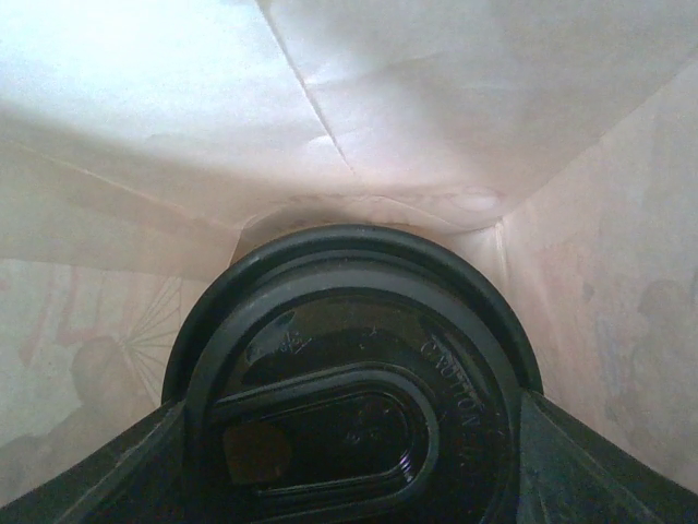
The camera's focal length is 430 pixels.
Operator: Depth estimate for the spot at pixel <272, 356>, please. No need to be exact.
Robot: Approximately 9 cm.
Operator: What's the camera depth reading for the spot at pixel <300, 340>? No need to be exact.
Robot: Approximately 10 cm.
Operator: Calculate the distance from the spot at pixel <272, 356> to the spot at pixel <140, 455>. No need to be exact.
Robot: Approximately 3 cm.
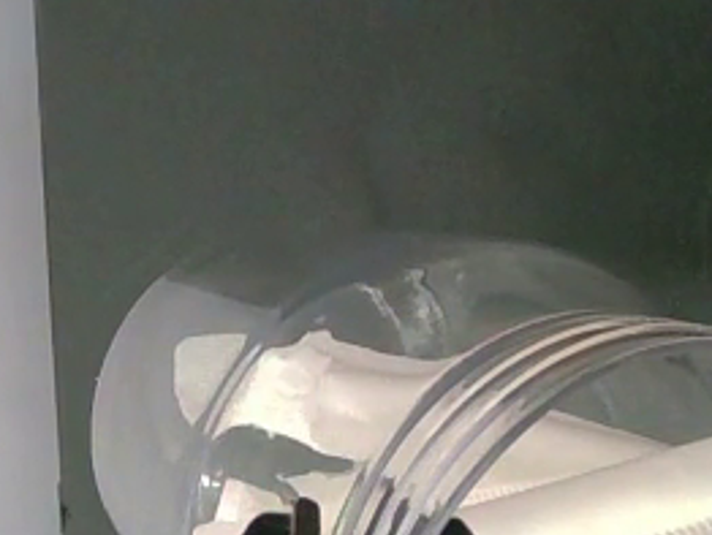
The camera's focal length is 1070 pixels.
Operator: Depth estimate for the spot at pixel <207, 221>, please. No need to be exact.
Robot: Approximately 26 cm.
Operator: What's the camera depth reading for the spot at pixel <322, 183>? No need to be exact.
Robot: Approximately 23 cm.
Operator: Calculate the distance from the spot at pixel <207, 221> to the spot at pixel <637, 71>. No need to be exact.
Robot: Approximately 13 cm.
